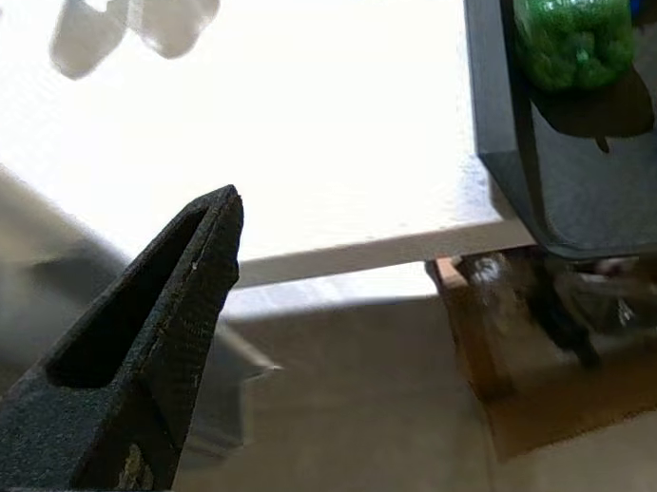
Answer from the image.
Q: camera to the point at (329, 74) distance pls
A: 18.4 in
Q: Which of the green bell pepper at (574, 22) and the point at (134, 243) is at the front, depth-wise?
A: the green bell pepper at (574, 22)
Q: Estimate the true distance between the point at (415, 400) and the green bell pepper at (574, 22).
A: 35.7 in
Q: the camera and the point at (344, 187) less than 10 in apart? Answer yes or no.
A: no
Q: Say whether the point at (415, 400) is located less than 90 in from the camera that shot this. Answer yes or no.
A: yes
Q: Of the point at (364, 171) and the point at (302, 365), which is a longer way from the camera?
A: the point at (302, 365)
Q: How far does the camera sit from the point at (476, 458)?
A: 42.6 in
